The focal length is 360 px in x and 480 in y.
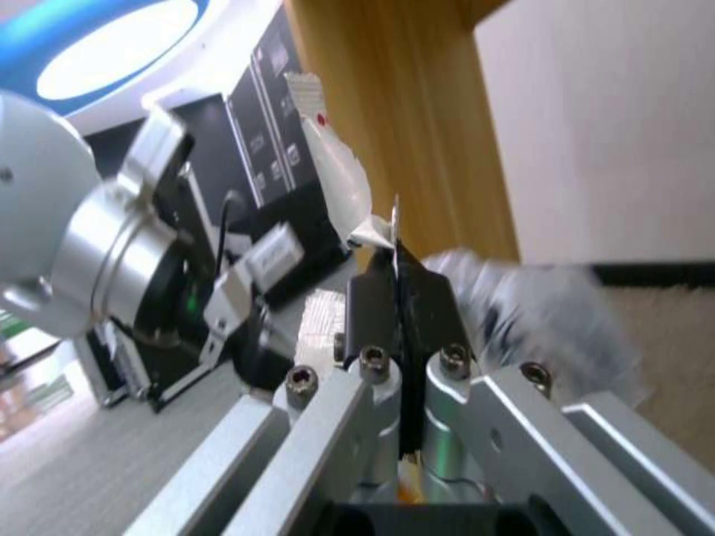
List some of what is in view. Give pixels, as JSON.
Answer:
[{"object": "thin white wrapper strip", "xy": [335, 164]}]

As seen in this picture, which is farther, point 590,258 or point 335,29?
point 590,258

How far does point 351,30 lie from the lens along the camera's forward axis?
0.54 metres

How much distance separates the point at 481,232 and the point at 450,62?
0.24 m

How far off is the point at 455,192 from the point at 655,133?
454 millimetres

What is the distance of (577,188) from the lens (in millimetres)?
892

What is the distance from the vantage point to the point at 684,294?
78.6cm

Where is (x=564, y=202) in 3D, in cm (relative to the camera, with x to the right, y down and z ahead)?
(53.1, -12.2, 92.7)

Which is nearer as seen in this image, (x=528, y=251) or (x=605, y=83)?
(x=605, y=83)

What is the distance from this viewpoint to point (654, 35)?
0.69 meters

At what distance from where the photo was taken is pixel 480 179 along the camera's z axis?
691 millimetres

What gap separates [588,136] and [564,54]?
0.494 ft

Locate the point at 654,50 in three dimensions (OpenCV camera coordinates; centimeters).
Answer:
(57.4, -31.3, 69.8)

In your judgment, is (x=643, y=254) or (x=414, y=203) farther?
(x=643, y=254)

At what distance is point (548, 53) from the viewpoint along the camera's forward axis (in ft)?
2.78

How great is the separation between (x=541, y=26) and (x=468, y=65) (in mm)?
303

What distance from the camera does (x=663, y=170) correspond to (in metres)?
0.75

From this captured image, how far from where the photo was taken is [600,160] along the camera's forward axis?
0.83 m
